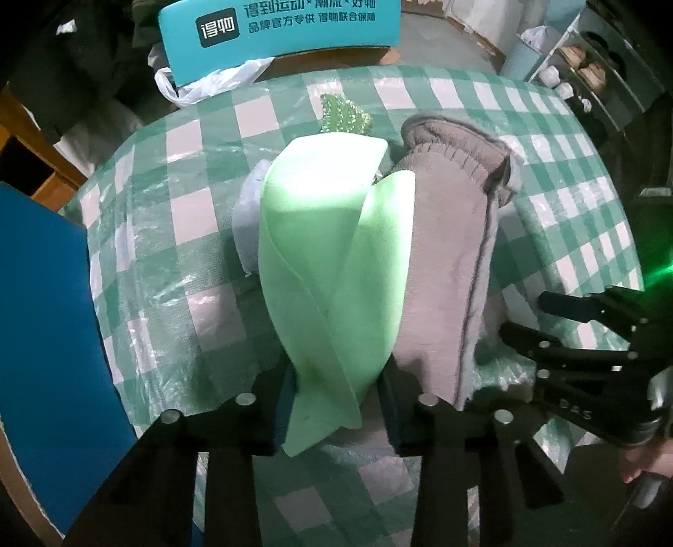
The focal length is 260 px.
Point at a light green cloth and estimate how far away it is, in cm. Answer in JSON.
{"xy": [332, 261], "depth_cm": 8.7}
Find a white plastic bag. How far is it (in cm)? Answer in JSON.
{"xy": [202, 84], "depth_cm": 23.2}
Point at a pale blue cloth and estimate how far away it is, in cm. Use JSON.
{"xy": [248, 219], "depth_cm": 12.1}
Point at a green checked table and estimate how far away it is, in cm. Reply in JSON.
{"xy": [184, 219], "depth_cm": 14.4}
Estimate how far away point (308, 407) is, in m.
0.10
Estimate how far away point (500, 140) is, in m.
0.11
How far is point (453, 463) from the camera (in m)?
0.05
